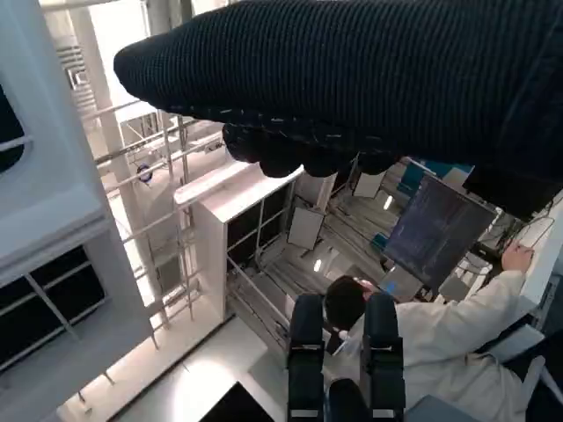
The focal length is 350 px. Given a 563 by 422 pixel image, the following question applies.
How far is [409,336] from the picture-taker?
0.894m

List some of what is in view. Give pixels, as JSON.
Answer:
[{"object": "pale coat", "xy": [449, 338]}]

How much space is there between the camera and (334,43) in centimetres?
6.9

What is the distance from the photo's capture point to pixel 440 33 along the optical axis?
60mm

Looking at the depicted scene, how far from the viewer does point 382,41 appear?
0.065 meters

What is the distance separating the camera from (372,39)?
6.6cm

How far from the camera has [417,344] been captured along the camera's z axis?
88.7 centimetres

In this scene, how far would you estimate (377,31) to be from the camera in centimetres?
6.5
